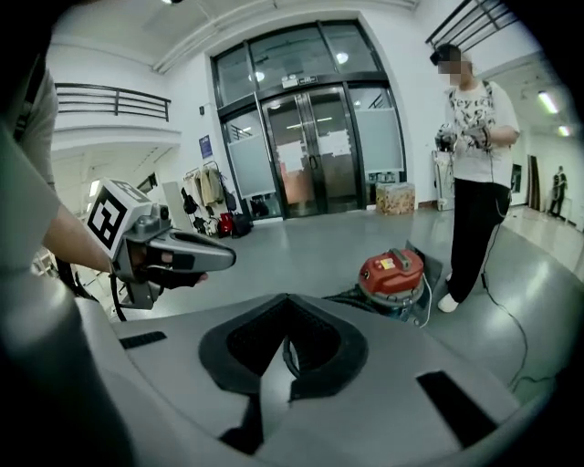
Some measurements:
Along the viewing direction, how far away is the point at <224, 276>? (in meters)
About 1.44 m.
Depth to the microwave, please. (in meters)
Microwave not found.
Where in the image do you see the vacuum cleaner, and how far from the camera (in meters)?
<392, 272>, 0.48 m
